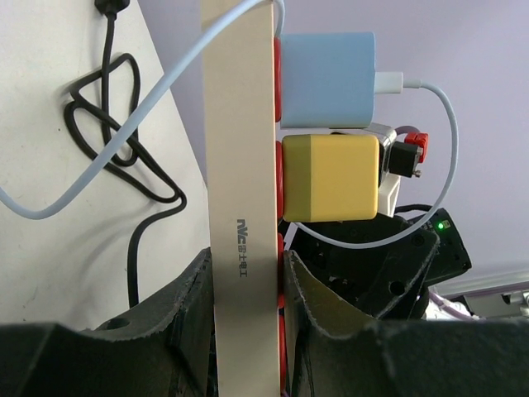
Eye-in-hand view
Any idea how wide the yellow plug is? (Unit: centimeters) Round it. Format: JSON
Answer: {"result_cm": 4}
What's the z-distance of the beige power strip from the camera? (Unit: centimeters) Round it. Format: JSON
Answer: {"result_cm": 12}
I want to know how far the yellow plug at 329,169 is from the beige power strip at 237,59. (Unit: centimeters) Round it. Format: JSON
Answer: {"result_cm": 6}
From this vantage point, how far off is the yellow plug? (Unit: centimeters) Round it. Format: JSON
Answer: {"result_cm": 14}
